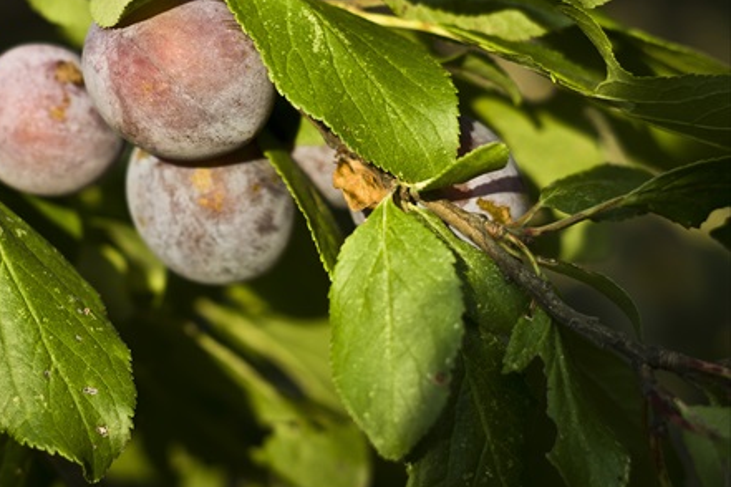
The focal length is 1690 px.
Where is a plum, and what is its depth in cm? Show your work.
Pixel: (179, 77)
Edge pixels: (87, 37), (269, 113)
Span in pixels = √((269 − 87)² + (113 − 37)²) = 197 px
Real span ≈ 2.9 cm
Distance from the camera = focal length × real span / span in pixels = 1690 × 2.9 / 197 = 24.9 cm
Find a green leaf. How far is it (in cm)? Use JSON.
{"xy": [10, 320], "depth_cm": 24.3}
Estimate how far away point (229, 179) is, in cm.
27.4
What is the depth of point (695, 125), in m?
0.25
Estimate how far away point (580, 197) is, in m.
0.26
